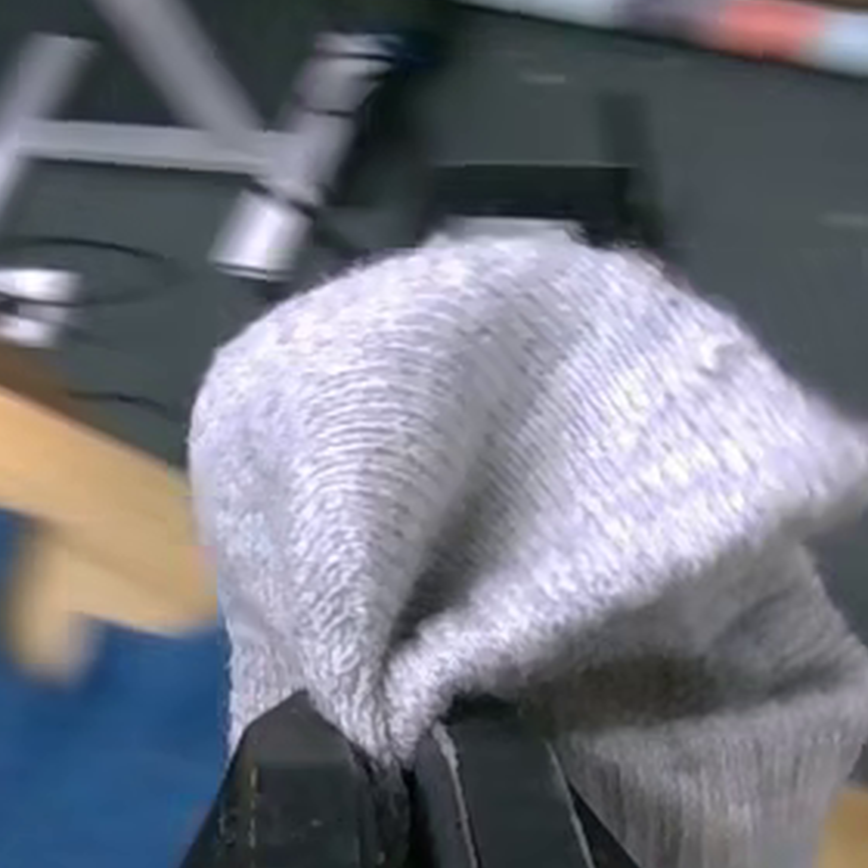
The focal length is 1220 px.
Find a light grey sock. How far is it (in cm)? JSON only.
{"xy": [503, 469], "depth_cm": 9.6}
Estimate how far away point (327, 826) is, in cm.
7.2
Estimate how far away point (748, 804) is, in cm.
10.1
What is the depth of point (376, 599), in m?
0.089
